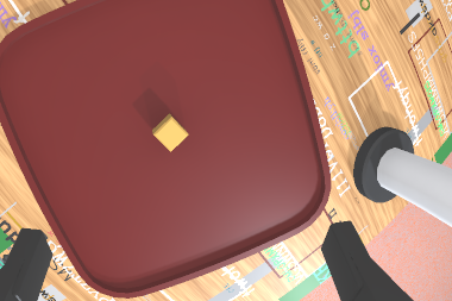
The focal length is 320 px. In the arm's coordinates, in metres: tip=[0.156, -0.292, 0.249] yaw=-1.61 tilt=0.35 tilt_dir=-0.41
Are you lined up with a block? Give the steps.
Block: at (169, 132)
Spot straight below the gripper: (158, 140)
Gap right in the picture ≈ 0.009 m
Gap up in the picture ≈ 0.010 m
Picture right, in the arm's axes = (cos(yaw), sin(yaw)) = (cos(-1.61), sin(-1.61)) = (-0.039, -0.999)
Picture up, in the arm's axes = (-sin(yaw), cos(yaw)) = (0.999, -0.039)
Move = gap right × picture right + gap up × picture up = 0.009 × (-0.039, -0.999) + 0.010 × (0.999, -0.039) = (0.010, -0.009) m
Goal = tip + move = (0.156, -0.292) + (0.010, -0.009) = (0.166, -0.301) m
Distance to move = √(0.010² + (-0.009)²) = 0.013 m
Lined up (within 0.02 m)? 0.013 < 0.02, so yes
